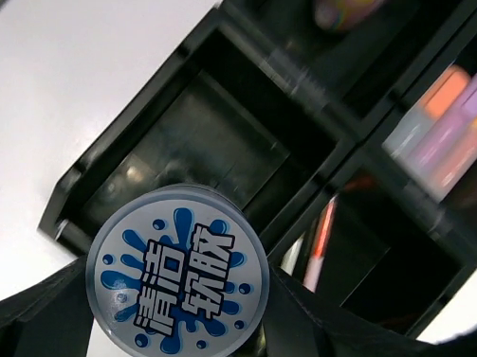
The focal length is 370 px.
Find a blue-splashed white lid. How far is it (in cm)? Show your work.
Location: (177, 270)
Endpoints: (96, 320), (258, 239)
Size in the image = sqrt((258 - 96)^2 + (320 - 239)^2) = 181 px
Physical size ≈ 6.2 cm
Distance = focal length * physical size / size in the image = 370 * 6.2 / 181 = 12.7 cm
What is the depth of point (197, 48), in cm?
21.4
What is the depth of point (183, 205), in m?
0.123
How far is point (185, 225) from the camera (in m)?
0.124
